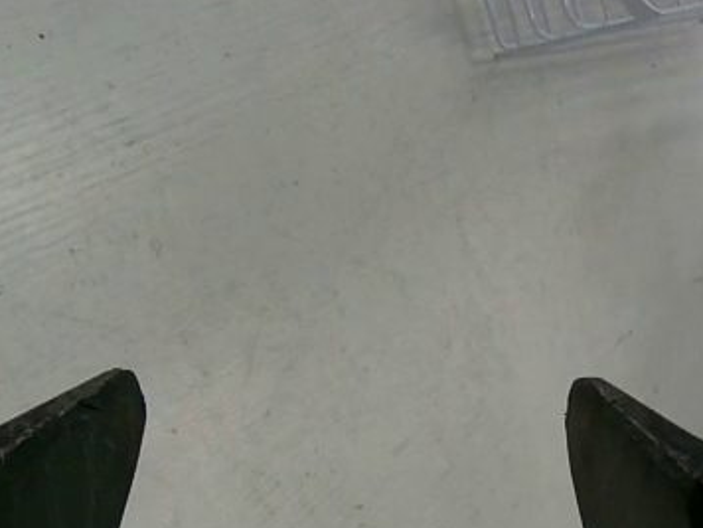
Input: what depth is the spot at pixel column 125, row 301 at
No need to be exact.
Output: Approximately 12 inches.
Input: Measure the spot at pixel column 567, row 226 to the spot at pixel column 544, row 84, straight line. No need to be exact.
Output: Approximately 4 inches.
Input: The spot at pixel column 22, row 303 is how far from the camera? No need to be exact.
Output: Approximately 11 inches.
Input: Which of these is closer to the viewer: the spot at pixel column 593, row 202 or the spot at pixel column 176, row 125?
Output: The spot at pixel column 176, row 125.
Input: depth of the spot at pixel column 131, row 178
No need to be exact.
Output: Approximately 12 inches.
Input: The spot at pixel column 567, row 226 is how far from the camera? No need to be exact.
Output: Approximately 19 inches.
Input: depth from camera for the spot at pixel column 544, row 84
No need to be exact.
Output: Approximately 19 inches.
